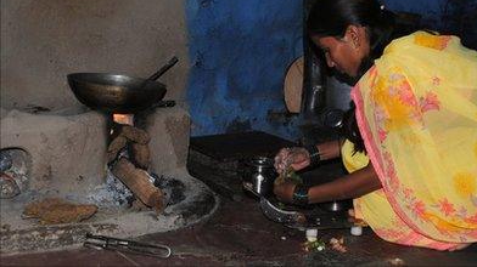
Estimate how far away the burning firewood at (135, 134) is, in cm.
426.6
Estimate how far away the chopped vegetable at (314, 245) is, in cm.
374.2
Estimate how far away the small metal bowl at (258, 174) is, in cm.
430.5
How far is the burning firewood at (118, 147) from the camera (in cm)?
422.7
